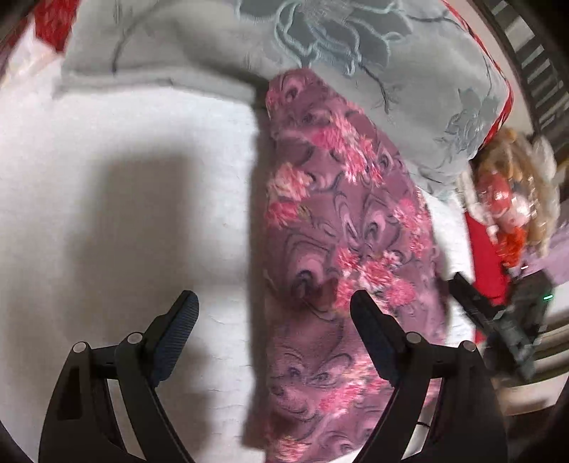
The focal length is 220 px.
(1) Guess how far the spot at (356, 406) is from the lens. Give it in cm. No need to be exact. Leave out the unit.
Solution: 11
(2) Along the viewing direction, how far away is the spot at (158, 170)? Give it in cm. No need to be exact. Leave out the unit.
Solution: 15
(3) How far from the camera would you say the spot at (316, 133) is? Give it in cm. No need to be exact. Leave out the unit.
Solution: 14
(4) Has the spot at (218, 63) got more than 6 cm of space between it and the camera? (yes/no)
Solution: yes
